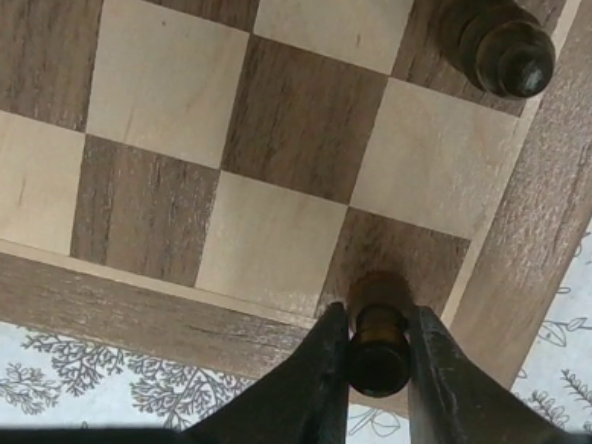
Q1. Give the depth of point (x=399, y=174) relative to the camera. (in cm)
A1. Point (x=399, y=174) is at a depth of 14.6 cm.

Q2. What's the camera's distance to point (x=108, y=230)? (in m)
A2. Looking through the camera, point (x=108, y=230) is about 0.158 m away.

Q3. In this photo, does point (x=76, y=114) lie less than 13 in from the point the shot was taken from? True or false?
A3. True

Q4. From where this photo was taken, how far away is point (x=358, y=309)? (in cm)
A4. In camera coordinates, point (x=358, y=309) has a depth of 14.8 cm.

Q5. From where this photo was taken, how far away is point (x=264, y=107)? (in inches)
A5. Relative to the camera, point (x=264, y=107) sits at a depth of 5.6 in.

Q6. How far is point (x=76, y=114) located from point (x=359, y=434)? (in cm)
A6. Between point (x=76, y=114) and point (x=359, y=434), the distance is 12.5 cm.

